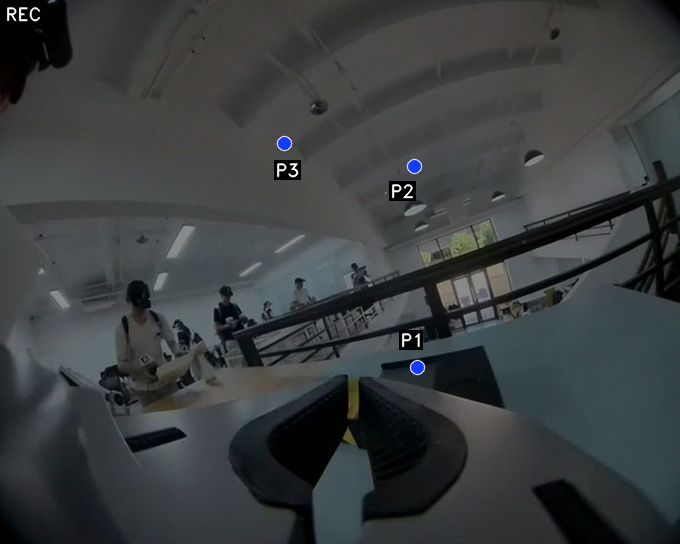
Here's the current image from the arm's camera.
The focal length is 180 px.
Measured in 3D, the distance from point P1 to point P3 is 4.09 metres.
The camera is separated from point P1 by 0.38 metres.
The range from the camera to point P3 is 3.17 metres.
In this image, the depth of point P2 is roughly 4.68 metres.
